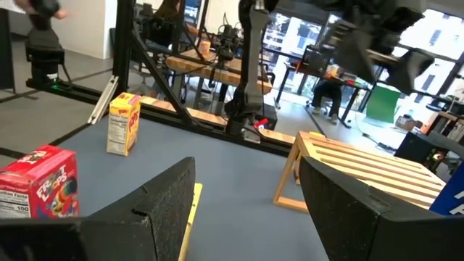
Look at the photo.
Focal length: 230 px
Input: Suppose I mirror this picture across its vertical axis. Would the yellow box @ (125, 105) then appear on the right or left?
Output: right
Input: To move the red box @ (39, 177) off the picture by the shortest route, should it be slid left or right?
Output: left
